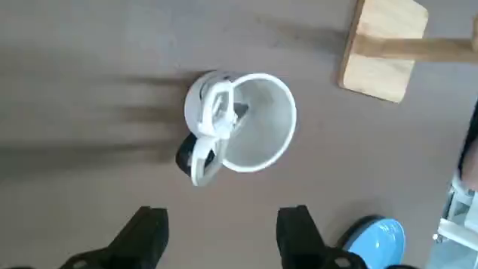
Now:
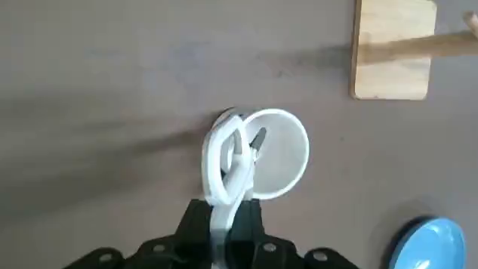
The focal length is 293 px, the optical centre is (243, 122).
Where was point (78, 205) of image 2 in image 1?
[23, 145]
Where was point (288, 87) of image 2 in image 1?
[281, 60]
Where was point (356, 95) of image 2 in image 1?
[343, 84]
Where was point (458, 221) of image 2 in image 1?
[402, 224]
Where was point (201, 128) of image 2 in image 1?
[184, 84]
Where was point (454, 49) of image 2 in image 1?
[446, 55]
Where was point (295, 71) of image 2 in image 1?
[291, 45]
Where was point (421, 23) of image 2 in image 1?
[413, 28]
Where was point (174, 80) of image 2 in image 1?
[164, 22]
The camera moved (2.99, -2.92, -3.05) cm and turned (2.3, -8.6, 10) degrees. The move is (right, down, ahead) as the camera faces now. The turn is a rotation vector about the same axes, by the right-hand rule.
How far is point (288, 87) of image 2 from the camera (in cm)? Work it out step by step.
In image 1: (281, 60)
Lens distortion: small
Without the rotation = (281, 60) rotated by (-2.3, 8.6, -10) degrees = (315, 61)
Shift in x = 315 − 288 = 27 px
Pixels from centre = 315 − 243 = 72 px
Depth = (focal length × move right − pixels from centre × move ahead) / shift = (293 × 2.99 − 72 × (-3.05)) / 27 = (876.07 − (-219.6)) / 27 = 1095.67 / 27 = 40.6 cm
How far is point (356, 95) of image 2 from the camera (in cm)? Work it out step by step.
In image 1: (343, 84)
Lens distortion: small
Without the rotation = (343, 84) rotated by (-2.3, 8.6, -10) degrees = (386, 72)
Shift in x = 386 − 356 = 30 px
Pixels from centre = 386 − 243 = 143 px
Depth = (focal length × move right − pixels from centre × move ahead) / shift = (293 × 2.99 − 143 × (-3.05)) / 30 = (876.07 − (-436.15)) / 30 = 1312.22 / 30 = 43.7 cm
